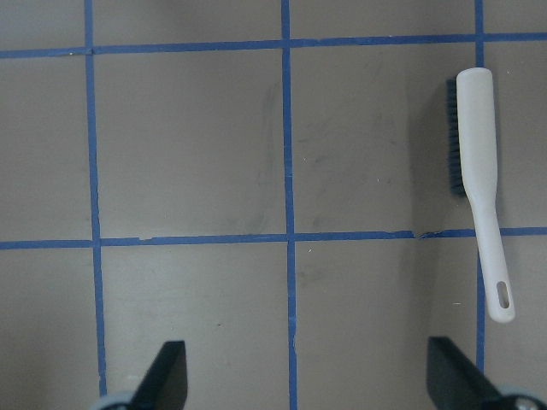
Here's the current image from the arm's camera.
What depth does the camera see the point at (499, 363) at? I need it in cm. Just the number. 50.5
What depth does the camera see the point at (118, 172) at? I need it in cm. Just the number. 49.7
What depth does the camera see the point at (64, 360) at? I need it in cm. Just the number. 51.2
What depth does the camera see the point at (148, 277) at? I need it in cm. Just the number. 50.4
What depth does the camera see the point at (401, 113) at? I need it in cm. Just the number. 48.9
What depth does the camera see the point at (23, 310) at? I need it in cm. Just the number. 50.9
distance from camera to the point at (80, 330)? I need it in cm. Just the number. 51.0
